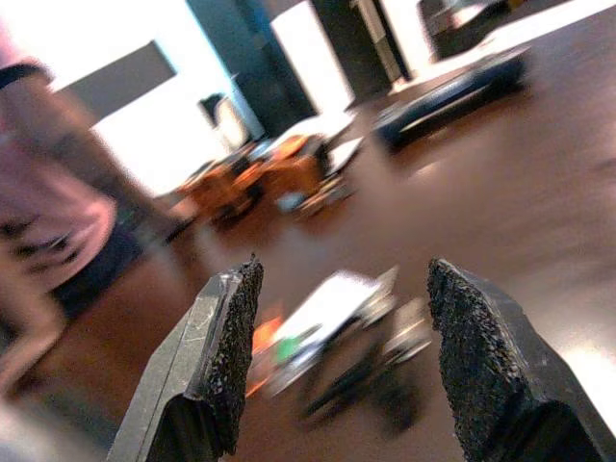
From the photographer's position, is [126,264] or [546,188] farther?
[126,264]

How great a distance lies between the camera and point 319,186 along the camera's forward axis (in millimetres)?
543

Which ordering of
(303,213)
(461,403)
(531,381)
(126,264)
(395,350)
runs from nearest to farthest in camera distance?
(531,381), (461,403), (395,350), (303,213), (126,264)

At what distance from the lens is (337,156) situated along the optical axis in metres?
0.635

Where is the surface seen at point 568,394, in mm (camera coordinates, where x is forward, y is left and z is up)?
(66, -44, -28)

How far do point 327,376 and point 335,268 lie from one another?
0.428 feet

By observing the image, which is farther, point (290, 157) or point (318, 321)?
point (290, 157)

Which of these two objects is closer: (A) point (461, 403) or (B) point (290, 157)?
(A) point (461, 403)

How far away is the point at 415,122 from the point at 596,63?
0.211m

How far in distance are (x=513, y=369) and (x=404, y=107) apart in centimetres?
52.1

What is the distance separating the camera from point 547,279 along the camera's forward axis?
236mm

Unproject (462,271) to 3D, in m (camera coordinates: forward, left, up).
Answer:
(0.099, -0.039, -0.012)

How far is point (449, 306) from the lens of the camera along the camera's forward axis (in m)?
0.102

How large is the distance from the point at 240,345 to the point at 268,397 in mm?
205

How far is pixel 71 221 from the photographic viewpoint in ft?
2.782

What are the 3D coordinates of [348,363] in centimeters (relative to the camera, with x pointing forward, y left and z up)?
(25.9, -2.7, -9.1)

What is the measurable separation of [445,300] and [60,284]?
3.140ft

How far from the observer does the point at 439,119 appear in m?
0.569

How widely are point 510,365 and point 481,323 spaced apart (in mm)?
12

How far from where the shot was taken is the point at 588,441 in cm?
6.2

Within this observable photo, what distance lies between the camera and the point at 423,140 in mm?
541

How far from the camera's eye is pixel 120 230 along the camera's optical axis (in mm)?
890

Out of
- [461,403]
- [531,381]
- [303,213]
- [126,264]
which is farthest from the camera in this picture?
[126,264]
